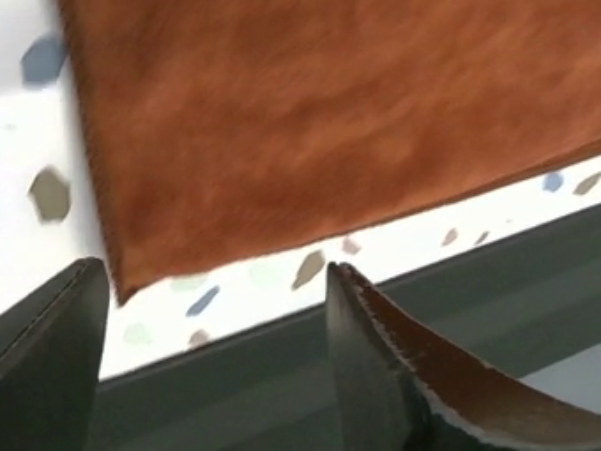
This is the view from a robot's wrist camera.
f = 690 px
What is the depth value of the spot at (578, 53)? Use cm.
28.3 centimetres.
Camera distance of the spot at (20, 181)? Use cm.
20.4 centimetres.
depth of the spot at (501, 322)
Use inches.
14.7 inches.
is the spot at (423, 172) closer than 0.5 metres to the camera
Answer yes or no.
Yes.
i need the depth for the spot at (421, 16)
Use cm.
23.3 centimetres.
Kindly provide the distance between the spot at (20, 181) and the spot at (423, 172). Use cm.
14.8 centimetres.
